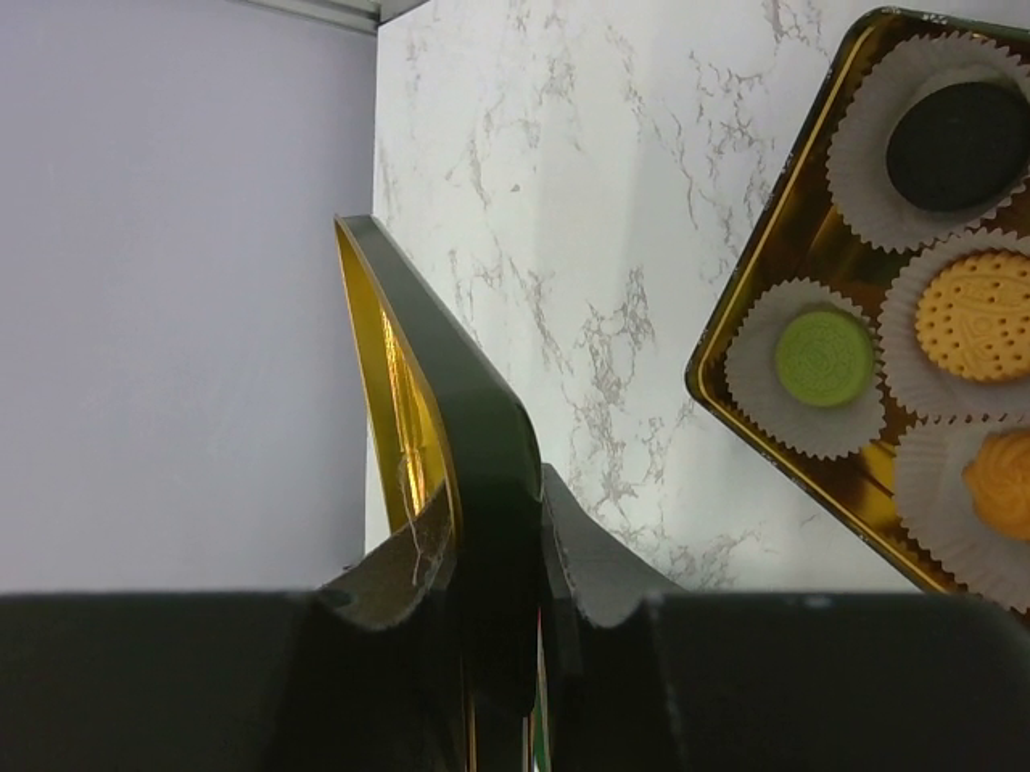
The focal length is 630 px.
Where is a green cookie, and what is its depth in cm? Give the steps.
Position in the image: (824, 349)
Edge pixels: (824, 311), (824, 406)
Apparent size = 406 - 311 = 95 px
Real size ≈ 4.3 cm
Distance = focal length × real size / apparent size = 630 × 4.3 / 95 = 28.5 cm
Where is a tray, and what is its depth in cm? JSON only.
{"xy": [802, 240], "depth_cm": 28.0}
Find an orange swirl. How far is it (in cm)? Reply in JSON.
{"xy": [995, 478], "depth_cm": 23.1}
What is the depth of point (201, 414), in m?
0.750
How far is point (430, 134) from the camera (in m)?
0.603
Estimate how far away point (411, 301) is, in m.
0.137
